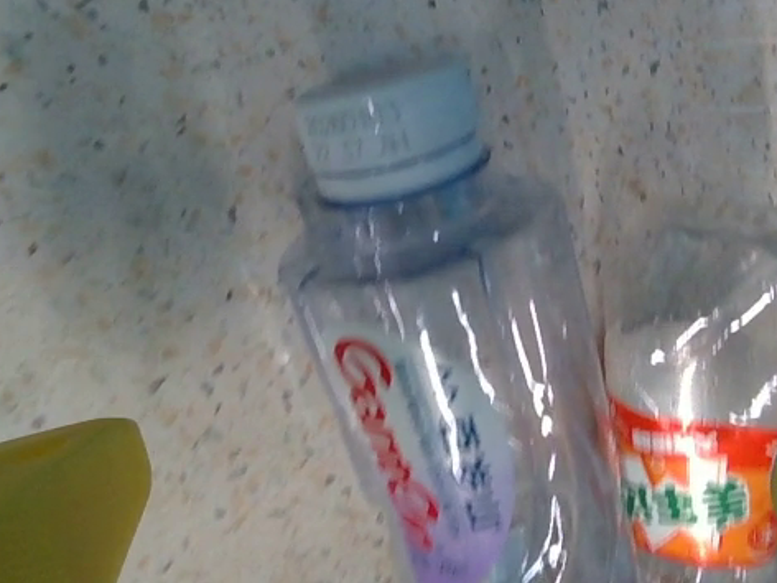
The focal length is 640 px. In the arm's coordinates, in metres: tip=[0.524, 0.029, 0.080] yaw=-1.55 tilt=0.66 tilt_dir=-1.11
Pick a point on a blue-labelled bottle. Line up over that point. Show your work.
Blue-labelled bottle: pixel (428, 274)
Going straight down, the gripper lands at: (406, 412)
Error right in the picture ≈ 0.004 m
Error up in the picture ≈ 0.024 m
Picture right, in the arm's axes = (cos(yaw), sin(yaw)) = (cos(-1.55), sin(-1.55)) = (0.021, -1.000)
Picture up, in the arm's axes = (-sin(yaw), cos(yaw)) = (1.000, 0.021)
Move = error right × picture right + error up × picture up = 0.004 × (0.021, -1.000) + 0.024 × (1.000, 0.021) = (0.024, -0.003) m
New position = tip + move = (0.524, 0.029) + (0.024, -0.003) = (0.548, 0.026) m
Length of the move = √(0.024² + (-0.003)²) = 0.024 m
Lined up already (within 0.02 m)? 0.024 ≥ 0.02, so no
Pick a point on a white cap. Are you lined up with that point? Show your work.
White cap: pixel (389, 134)
Going straight down, the gripper lands at: (406, 412)
Error right in the picture ≈ 0.002 m
Error up in the picture ≈ 0.045 m
Picture right, in the arm's axes = (cos(yaw), sin(yaw)) = (cos(-1.55), sin(-1.55)) = (0.021, -1.000)
Picture up, in the arm's axes = (-sin(yaw), cos(yaw)) = (1.000, 0.021)
Move = error right × picture right + error up × picture up = 0.002 × (0.021, -1.000) + 0.045 × (1.000, 0.021) = (0.045, -0.001) m
New position = tip + move = (0.524, 0.029) + (0.045, -0.001) = (0.569, 0.028) m
Length of the move = √(0.045² + (-0.001)²) = 0.045 m
Lined up (within 0.02 m)? 0.045 ≥ 0.02, so no
